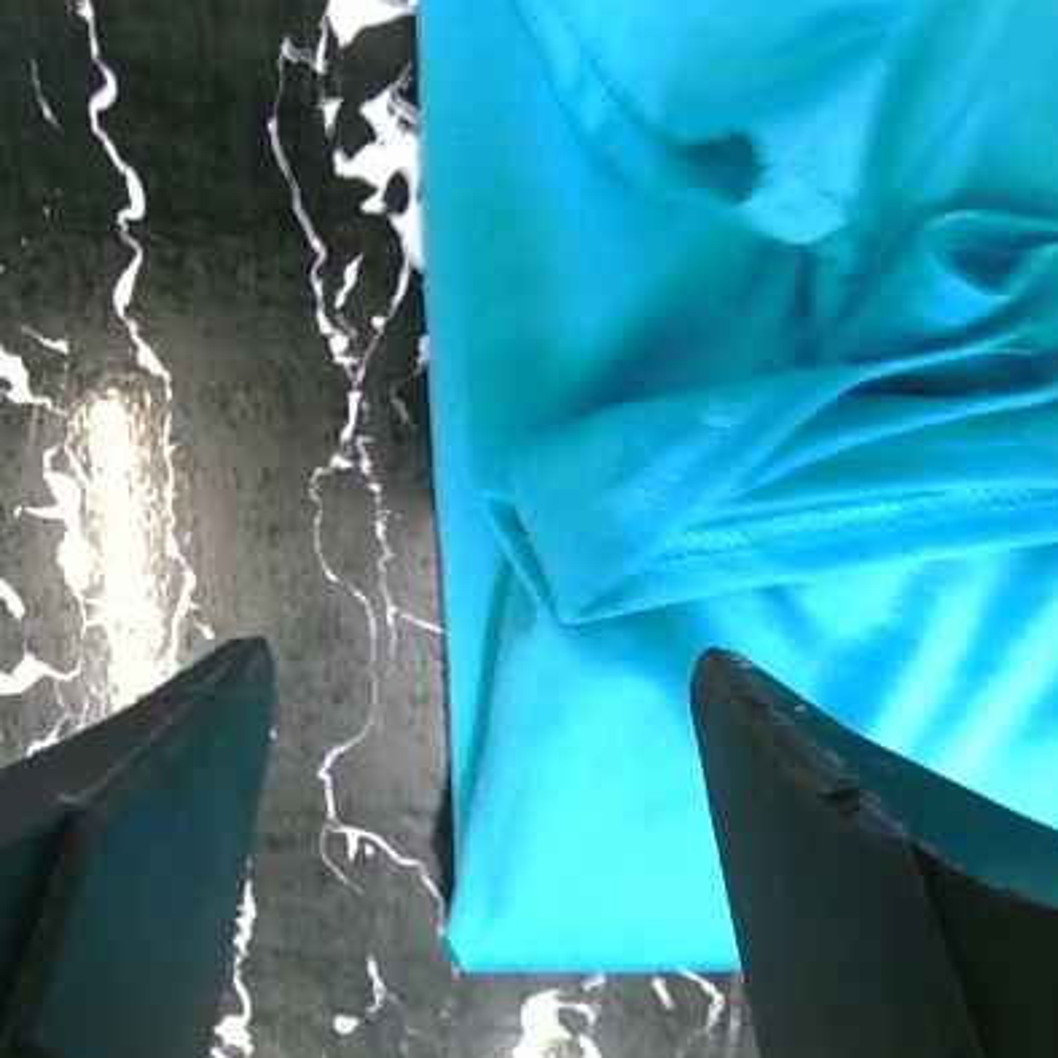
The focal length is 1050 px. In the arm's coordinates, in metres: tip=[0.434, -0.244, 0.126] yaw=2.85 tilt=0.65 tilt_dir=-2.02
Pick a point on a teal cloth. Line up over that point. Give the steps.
Teal cloth: pixel (849, 208)
Where the gripper would land: (439, 525)
Gap right in the image ≈ 0.083 m
Gap up in the image ≈ 0.072 m
Image right, in the arm's axes = (cos(yaw), sin(yaw)) = (cos(2.85), sin(2.85)) = (-0.958, 0.287)
Image up, in the arm's axes = (-sin(yaw), cos(yaw)) = (-0.287, -0.958)
Move = gap right × image right + gap up × image up = 0.083 × (-0.958, 0.287) + 0.072 × (-0.287, -0.958) = (-0.100, -0.045) m
Goal = tip + move = (0.434, -0.244) + (-0.100, -0.045) = (0.334, -0.289) m
Length of the move = √((-0.100)² + (-0.045)²) = 0.110 m
Lined up already (within 0.02 m)? 0.110 ≥ 0.02, so no
